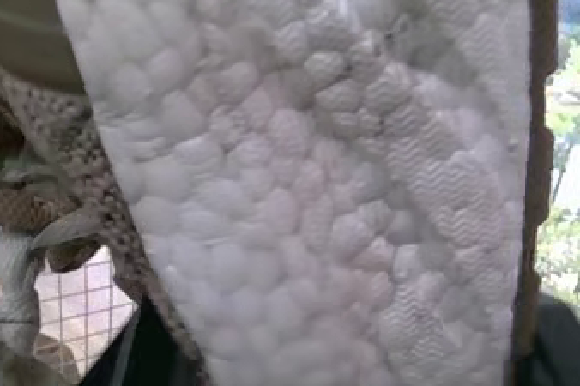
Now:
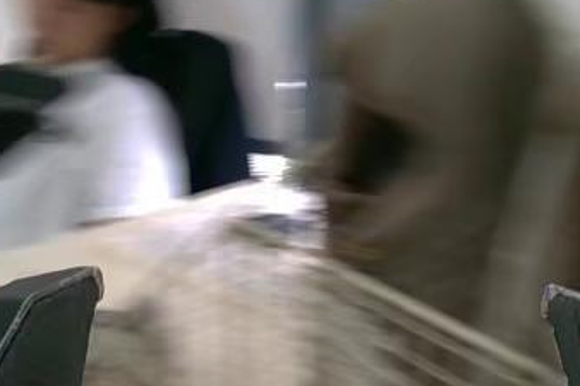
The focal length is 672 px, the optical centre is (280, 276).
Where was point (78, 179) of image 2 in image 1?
hidden
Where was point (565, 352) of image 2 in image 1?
on the gripper
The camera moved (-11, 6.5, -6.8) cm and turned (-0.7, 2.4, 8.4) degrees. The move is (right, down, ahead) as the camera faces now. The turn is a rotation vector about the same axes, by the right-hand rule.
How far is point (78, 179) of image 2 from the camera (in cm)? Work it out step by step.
Match in image 1: hidden, so can't triangulate
Depth by eye ≈ 89.2 cm
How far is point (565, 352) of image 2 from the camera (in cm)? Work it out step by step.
Match in image 1: it moves with the camera, so can't triangulate
Depth by eye ≈ 9.7 cm
